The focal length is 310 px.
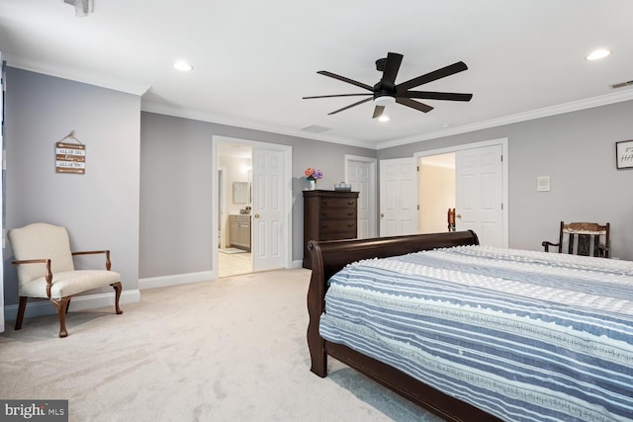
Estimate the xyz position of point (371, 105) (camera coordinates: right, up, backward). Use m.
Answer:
(0.74, 1.43, -4.25)

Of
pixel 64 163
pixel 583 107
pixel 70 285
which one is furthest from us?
pixel 583 107

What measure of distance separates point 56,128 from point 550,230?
20.0 ft

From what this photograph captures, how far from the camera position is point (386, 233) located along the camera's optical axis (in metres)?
6.68

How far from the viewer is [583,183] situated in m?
4.09

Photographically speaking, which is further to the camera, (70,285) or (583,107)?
(583,107)

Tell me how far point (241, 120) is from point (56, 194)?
2.61 metres

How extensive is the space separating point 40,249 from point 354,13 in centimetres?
341

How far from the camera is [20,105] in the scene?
9.92ft

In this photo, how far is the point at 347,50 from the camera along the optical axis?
9.20ft

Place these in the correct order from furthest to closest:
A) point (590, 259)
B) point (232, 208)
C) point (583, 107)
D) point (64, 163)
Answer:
point (232, 208)
point (583, 107)
point (64, 163)
point (590, 259)

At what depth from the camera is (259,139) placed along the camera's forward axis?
5238mm

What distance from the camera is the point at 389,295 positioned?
1562mm

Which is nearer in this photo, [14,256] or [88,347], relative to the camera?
[88,347]

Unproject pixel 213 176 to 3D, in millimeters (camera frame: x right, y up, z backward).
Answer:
(-1565, 524, -4766)

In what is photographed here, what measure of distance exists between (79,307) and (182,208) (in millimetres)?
1706

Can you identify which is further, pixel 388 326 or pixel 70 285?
pixel 70 285

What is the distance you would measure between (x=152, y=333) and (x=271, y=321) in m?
1.01

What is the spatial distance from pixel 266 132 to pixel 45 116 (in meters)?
2.90

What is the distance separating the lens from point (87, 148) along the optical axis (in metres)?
3.32

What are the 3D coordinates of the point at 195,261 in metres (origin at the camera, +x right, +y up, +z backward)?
(-1.77, -0.74, -4.59)

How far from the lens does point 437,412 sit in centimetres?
137

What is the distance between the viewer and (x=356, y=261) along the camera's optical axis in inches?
81.7
